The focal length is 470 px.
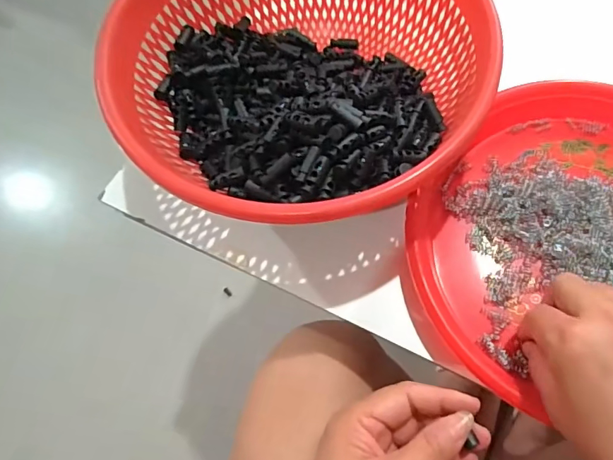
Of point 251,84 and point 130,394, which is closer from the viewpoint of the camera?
point 251,84

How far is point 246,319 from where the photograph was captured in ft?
2.98

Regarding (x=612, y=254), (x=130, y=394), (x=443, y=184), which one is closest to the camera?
(x=612, y=254)

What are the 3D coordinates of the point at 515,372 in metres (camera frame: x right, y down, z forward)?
(0.134, 0.092, 0.288)

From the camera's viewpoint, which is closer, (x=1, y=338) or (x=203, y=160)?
(x=203, y=160)

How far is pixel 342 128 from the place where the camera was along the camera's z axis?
283 mm

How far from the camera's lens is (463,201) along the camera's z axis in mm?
340

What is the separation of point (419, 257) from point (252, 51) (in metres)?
0.21

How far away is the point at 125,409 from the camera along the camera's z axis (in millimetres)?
826

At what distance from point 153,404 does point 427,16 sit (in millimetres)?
748

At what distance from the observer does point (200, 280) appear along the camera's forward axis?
0.88 metres

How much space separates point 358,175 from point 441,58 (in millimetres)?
146

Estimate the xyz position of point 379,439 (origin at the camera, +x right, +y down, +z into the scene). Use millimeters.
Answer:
(42, 115, 261)

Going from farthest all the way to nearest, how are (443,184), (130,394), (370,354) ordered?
1. (130,394)
2. (370,354)
3. (443,184)

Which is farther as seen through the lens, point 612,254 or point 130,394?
point 130,394

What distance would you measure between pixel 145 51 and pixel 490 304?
30.2cm

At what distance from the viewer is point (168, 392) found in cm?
85.6

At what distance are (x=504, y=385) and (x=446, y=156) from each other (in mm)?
143

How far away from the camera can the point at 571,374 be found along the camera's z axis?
0.22m

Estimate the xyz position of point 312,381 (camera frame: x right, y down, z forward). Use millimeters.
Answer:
(7, 115, 372)

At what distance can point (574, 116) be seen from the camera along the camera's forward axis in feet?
1.16

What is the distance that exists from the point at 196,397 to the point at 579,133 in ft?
2.47

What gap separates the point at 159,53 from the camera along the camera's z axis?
36.9cm
